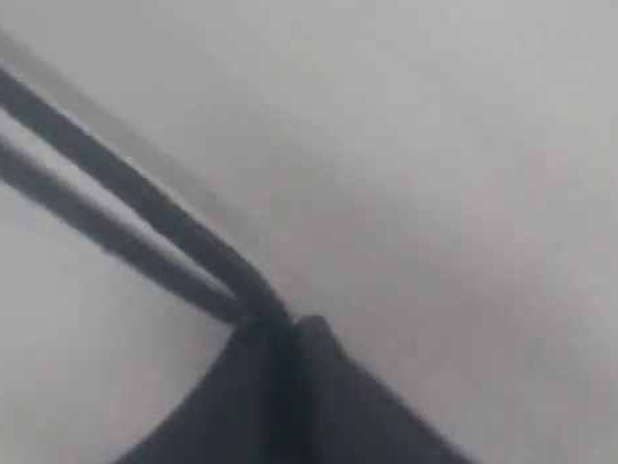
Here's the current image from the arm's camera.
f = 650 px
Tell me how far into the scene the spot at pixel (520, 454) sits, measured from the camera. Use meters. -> 0.17 meters, roughly.
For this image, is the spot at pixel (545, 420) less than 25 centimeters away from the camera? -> Yes.
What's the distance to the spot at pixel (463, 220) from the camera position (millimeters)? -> The depth is 169 millimeters.
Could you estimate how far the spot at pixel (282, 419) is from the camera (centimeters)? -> 11 centimeters.
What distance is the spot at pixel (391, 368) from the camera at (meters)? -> Looks like 0.17 meters.
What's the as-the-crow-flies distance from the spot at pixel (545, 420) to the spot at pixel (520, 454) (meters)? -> About 0.01 meters apart.
